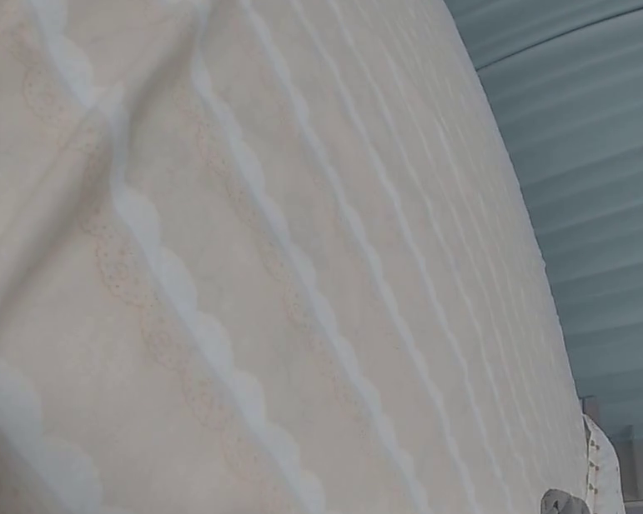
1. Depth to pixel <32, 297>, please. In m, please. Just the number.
0.117
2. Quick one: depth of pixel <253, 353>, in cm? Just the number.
18.5
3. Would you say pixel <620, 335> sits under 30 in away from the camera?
no
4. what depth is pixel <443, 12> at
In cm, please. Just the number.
107.3
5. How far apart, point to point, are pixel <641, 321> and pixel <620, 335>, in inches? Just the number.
3.8
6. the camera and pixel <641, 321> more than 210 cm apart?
no
